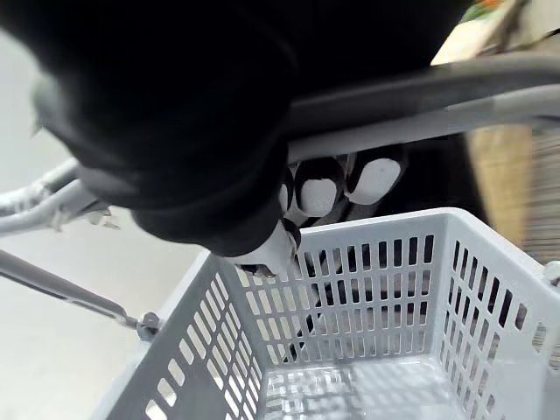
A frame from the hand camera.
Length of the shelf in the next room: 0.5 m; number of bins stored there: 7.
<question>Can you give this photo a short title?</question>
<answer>Gripper Above an Empty Basket</answer>
<question>quick q: point <476, 101> under 1.6 inches from the cam? Answer in JSON.</question>
<answer>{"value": false}</answer>
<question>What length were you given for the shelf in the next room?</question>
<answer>The shelf in the next room is 0.5 m long.</answer>
<question>Give me the range from the camera to point <424, 215>. [inches] Answer in JSON.</question>
<answer>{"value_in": 11.0}</answer>
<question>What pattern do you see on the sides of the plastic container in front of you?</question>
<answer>rows of slotted holes</answer>
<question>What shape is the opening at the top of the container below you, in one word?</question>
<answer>Rectangular</answer>
<question>Need depth of the grey handle bar located at <419, 97> from the camera. [inches] Answer in JSON.</question>
<answer>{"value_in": 3.5}</answer>
